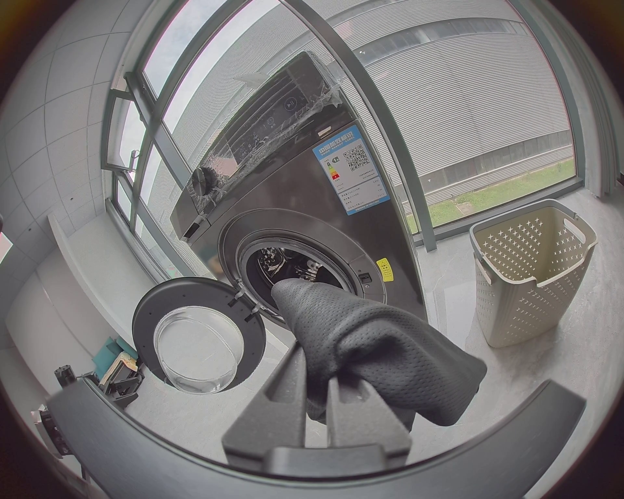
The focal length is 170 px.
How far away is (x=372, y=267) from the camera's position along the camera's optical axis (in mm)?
296

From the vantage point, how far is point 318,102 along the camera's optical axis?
0.529 ft

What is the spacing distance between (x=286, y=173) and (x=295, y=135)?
0.193ft

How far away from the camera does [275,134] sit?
0.656 feet

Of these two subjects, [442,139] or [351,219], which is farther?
[442,139]

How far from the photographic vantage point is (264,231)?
342 millimetres

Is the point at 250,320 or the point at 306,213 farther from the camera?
the point at 250,320

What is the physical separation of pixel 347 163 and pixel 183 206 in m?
0.424

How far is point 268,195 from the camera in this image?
10.77 inches

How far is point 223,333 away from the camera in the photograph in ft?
1.440

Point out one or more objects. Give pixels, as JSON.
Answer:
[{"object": "garment", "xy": [379, 350]}, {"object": "basket", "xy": [533, 273]}]

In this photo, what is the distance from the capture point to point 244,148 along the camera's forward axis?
0.229 metres

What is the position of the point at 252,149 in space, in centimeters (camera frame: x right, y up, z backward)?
(-9.1, 15.1, -22.4)

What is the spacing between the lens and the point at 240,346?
1.604 feet

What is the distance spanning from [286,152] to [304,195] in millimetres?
69

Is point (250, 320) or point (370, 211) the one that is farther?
point (250, 320)

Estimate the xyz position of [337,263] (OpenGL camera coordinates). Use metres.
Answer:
(0.048, -0.027, -0.323)

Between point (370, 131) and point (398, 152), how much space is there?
0.177m
